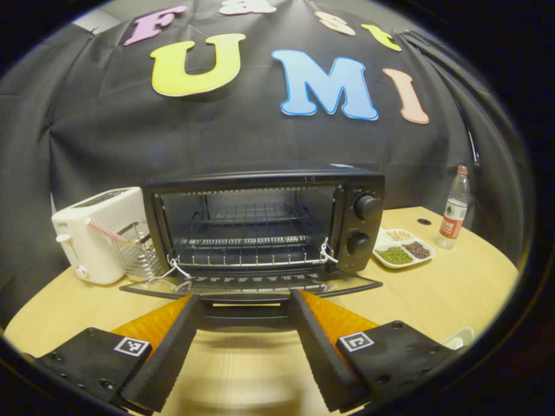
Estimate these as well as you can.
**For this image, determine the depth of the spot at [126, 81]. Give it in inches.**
14.9 in

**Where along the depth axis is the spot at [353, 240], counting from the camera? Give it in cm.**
27.9 cm

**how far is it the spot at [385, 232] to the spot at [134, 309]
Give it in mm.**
575 mm

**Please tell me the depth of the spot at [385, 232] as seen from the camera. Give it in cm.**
45.1 cm

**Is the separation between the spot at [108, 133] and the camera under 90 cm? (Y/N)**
Y

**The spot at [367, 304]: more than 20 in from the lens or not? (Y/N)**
N

